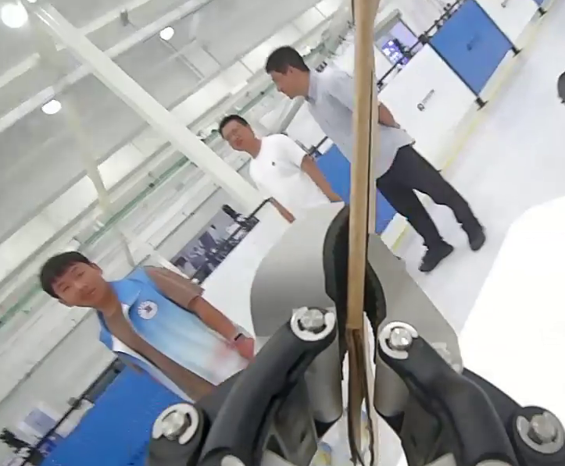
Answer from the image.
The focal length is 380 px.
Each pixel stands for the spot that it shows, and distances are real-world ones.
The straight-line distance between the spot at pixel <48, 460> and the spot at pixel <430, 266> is 2.73 meters.
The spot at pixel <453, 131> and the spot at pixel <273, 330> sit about 4.44 meters from each other.
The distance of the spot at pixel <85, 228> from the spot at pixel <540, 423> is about 5.42 meters.
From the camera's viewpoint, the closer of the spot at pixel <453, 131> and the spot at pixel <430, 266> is the spot at pixel <430, 266>.
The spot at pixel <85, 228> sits 4.92 meters from the camera.
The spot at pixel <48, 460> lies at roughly 2.50 meters from the camera.
